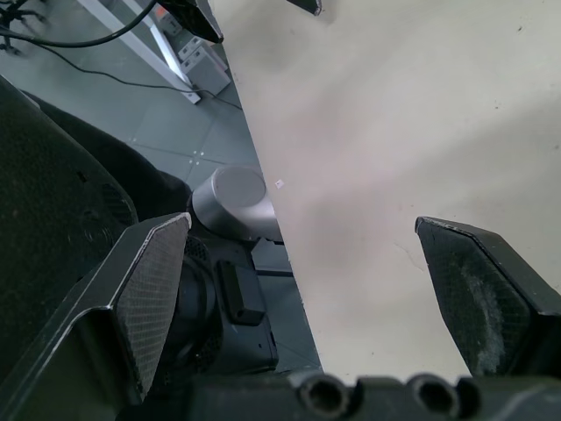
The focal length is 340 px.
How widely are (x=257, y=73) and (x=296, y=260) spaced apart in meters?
0.133

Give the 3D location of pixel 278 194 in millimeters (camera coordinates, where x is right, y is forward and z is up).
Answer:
(0, 191, 8)

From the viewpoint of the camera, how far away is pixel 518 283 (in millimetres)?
63

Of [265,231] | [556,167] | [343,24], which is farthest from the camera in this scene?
[265,231]

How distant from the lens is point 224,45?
0.257 meters

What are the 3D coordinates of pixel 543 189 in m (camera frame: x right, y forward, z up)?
(0.100, 0.126, 0.007)

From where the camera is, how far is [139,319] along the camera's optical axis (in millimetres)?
69

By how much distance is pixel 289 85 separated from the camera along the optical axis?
0.212 metres

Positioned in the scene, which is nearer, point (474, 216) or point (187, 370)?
point (474, 216)

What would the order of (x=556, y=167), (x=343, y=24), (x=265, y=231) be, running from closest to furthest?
(x=556, y=167)
(x=343, y=24)
(x=265, y=231)

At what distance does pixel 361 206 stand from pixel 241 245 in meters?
0.248

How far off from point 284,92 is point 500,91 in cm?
11.6

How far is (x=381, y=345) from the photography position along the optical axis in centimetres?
13.8

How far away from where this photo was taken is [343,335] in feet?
0.488

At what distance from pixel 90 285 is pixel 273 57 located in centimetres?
20.1

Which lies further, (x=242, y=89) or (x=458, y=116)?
(x=242, y=89)

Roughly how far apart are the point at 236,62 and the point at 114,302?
8.62 inches

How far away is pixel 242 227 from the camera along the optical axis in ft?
1.291

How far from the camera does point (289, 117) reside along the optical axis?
0.669 ft

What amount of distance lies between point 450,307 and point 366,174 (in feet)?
0.302

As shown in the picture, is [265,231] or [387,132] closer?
[387,132]

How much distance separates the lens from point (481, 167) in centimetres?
14.0

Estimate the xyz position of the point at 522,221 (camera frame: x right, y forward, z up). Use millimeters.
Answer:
(92, 127, -5)
